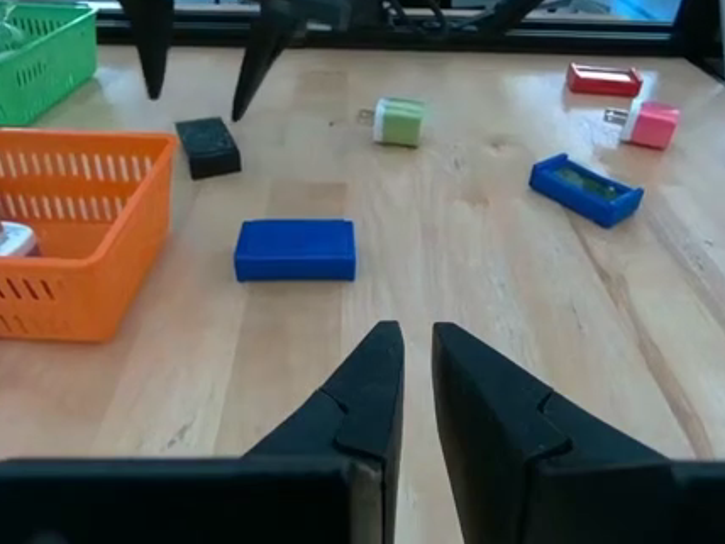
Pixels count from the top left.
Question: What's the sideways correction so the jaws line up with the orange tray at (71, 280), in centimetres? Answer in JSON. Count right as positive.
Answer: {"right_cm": -12.5}

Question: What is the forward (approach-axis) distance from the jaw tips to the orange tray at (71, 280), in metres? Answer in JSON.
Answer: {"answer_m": 0.099}

